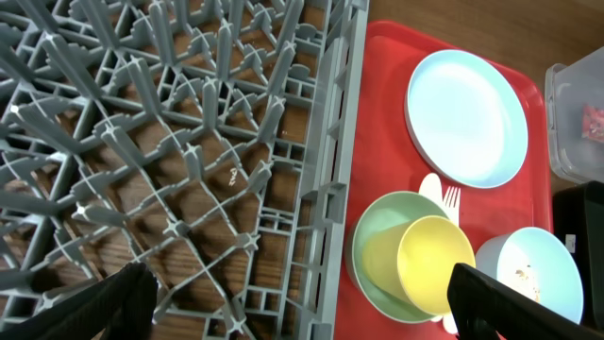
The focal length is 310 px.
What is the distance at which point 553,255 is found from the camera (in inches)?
13.63

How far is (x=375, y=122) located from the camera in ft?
1.19

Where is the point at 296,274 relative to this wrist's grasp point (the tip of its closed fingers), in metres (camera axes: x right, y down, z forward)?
(-0.004, 0.064, 0.195)

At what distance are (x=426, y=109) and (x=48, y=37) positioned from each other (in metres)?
0.37

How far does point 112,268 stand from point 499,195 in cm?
43.9

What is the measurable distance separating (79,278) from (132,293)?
0.22 m

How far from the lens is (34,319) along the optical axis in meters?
0.06

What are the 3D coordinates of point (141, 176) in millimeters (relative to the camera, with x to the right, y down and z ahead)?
(-146, 5, 276)

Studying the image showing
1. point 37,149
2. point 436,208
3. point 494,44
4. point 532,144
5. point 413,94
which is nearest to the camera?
point 37,149

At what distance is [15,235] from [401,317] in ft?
1.08

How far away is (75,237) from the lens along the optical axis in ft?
0.82

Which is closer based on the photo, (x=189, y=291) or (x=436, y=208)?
(x=189, y=291)

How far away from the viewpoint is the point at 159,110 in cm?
27.7

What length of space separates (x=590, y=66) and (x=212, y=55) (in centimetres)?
50.0

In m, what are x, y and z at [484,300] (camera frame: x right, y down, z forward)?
(0.046, 0.033, 0.076)

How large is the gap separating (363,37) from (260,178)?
0.492 feet

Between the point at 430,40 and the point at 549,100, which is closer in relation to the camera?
the point at 430,40

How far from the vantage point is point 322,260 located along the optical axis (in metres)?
0.23

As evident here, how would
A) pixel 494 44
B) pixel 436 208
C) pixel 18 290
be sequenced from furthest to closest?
1. pixel 494 44
2. pixel 436 208
3. pixel 18 290

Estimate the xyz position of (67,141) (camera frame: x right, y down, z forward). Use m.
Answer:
(-0.184, -0.023, 0.237)

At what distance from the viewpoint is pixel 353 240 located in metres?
0.27

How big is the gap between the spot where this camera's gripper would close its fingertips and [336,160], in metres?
0.17

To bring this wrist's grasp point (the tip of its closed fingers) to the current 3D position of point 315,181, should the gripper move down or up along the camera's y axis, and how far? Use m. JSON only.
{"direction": "up", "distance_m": 0.024}

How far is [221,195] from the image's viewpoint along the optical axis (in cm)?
29.5

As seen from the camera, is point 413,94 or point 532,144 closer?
point 413,94

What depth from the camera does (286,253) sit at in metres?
0.29

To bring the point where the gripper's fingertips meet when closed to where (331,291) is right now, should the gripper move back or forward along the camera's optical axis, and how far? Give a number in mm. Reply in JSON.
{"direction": "forward", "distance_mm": 108}
